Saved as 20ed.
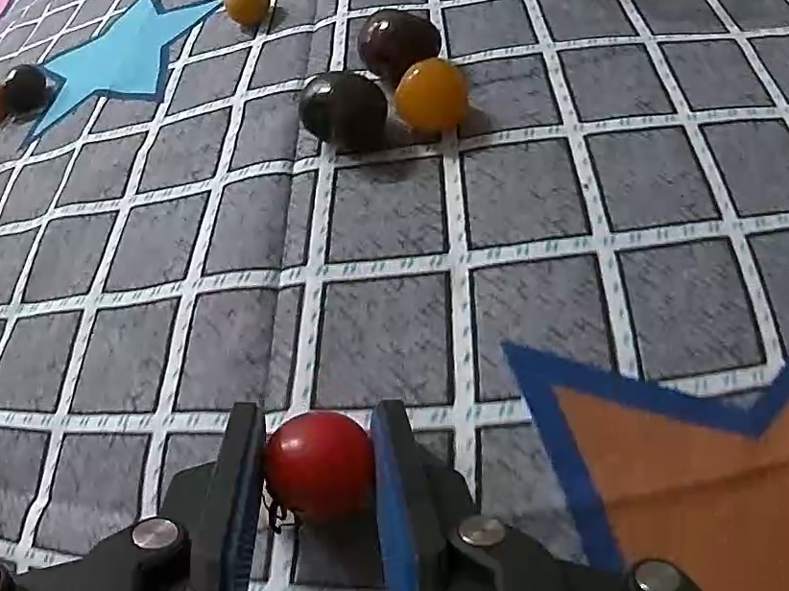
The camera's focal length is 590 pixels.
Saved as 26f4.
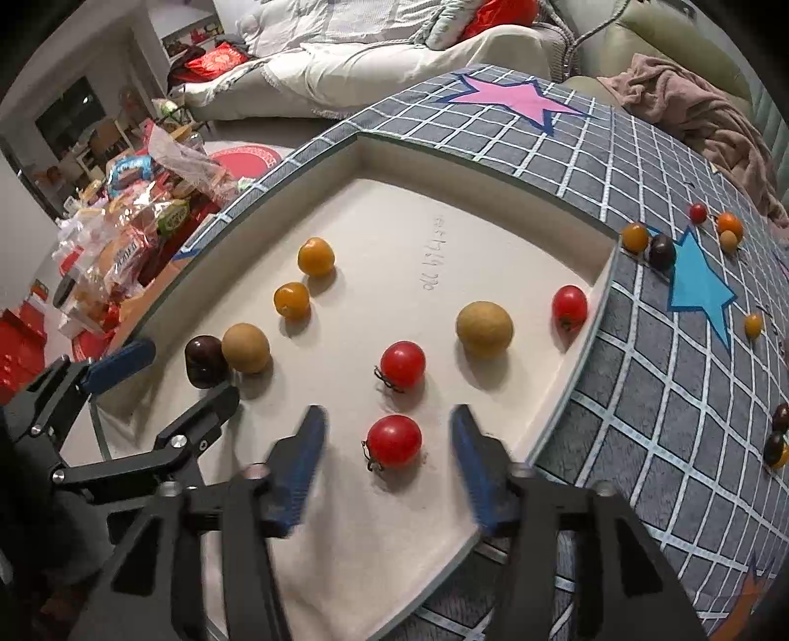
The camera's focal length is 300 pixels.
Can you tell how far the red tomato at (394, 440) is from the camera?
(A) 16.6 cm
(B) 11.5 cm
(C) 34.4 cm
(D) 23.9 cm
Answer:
(B) 11.5 cm
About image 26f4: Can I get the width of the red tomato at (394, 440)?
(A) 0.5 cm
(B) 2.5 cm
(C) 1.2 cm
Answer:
(B) 2.5 cm
